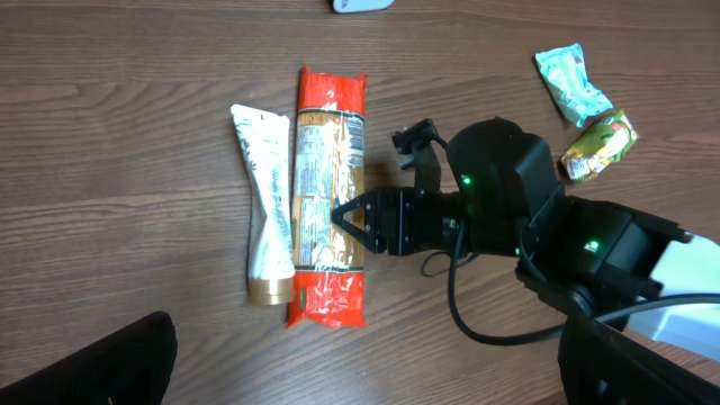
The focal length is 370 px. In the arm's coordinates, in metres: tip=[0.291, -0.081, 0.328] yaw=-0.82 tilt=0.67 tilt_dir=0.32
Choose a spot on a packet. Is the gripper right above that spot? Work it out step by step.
Packet: pixel (329, 253)
Going straight down, the gripper lands at: (269, 277)
Error right in the image ≈ 0.064 m
Error up in the image ≈ 0.024 m
Image right, in the arm's axes = (cos(yaw), sin(yaw)) = (cos(-0.82), sin(-0.82)) = (0.682, -0.731)
Image up, in the arm's axes = (-sin(yaw), cos(yaw)) = (0.731, 0.682)
Move = error right × image right + error up × image up = 0.064 × (0.682, -0.731) + 0.024 × (0.731, 0.682) = (0.061, -0.030) m
Target = tip + move = (0.291, -0.081) + (0.061, -0.030) = (0.352, -0.111) m
Distance to move = √(0.061² + (-0.030)²) = 0.068 m
Lined up (within 0.02 m)? 0.068 ≥ 0.02, so no
